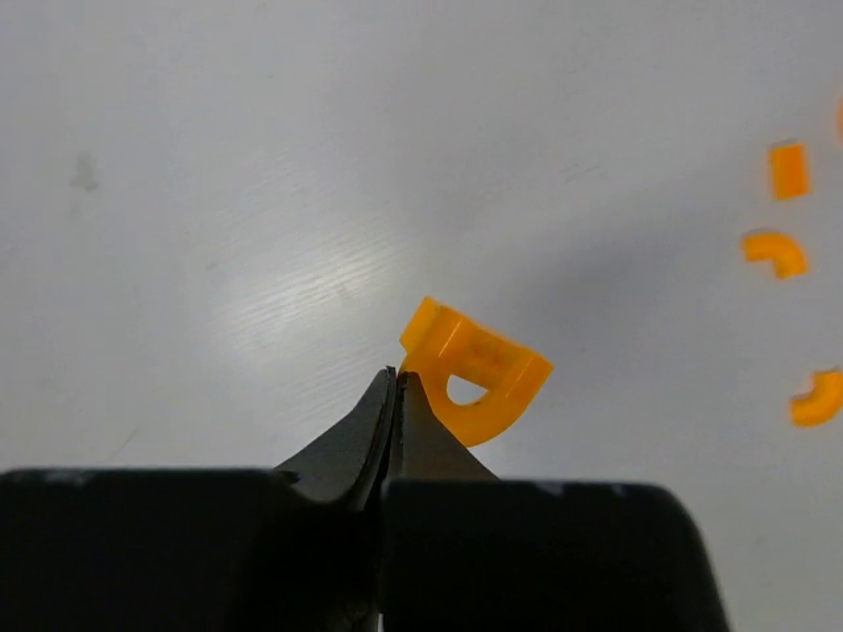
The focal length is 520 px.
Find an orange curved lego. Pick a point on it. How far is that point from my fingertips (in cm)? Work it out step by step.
Where the fingertips would meet: at (399, 380), depth ≈ 14.9 cm
Orange curved lego: at (812, 408), depth ≈ 33.3 cm
Forward = object depth − fingertip depth = 33.3 − 14.9 = 18.4 cm
Right of the fingertips ≈ 26.2 cm
Down from the fingertips ≈ 4.1 cm
Total distance = √(forward² + right² + down²) = √(18.4² + 26.2² + 4.1²) = 32.3 cm
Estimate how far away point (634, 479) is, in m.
0.343
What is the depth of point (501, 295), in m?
0.336
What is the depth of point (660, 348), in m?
0.336
